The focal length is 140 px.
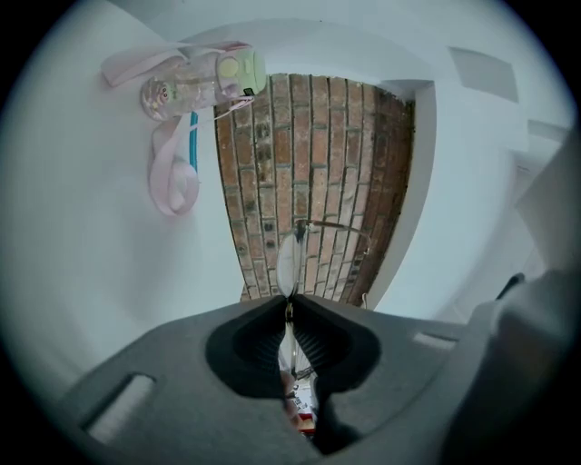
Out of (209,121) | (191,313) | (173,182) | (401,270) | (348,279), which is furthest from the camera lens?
(348,279)

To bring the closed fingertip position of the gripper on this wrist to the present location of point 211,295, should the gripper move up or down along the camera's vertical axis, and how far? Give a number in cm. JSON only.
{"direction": "down", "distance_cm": 13.0}

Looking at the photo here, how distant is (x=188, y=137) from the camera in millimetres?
229

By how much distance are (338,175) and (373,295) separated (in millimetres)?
681

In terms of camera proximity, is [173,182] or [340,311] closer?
[340,311]

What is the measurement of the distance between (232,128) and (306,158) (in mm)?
251

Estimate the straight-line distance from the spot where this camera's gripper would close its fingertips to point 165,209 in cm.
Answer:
23.6

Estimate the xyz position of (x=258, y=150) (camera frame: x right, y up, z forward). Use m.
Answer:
(-0.100, 0.252, 0.386)

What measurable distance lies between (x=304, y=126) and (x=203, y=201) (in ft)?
1.20

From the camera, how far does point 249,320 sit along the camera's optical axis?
0.06 m

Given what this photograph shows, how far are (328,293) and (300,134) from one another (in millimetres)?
788

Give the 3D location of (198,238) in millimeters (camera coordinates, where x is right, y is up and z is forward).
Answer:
(-226, -18, 300)

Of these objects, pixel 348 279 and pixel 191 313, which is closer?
pixel 191 313

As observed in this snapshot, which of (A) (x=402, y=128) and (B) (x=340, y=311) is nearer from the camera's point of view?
(B) (x=340, y=311)

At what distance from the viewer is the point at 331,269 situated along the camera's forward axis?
2.129ft

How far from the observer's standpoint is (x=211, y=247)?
35.8 cm

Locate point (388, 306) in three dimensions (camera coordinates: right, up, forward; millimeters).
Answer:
(555, -429, 624)

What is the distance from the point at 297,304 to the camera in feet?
0.31

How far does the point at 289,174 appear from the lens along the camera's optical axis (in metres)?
0.43

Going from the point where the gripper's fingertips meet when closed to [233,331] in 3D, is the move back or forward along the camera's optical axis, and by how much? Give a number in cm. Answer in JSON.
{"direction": "back", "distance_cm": 5.9}

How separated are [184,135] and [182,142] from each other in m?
0.02

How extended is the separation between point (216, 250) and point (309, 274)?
441 millimetres

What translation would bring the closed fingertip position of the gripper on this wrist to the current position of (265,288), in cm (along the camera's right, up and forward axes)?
(-13.6, -24.4, 56.5)

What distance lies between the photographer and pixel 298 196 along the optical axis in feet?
1.53

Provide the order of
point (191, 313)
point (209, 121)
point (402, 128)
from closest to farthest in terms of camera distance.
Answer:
point (191, 313), point (209, 121), point (402, 128)

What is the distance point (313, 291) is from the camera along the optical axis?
72.2cm

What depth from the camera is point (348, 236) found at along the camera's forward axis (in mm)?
563
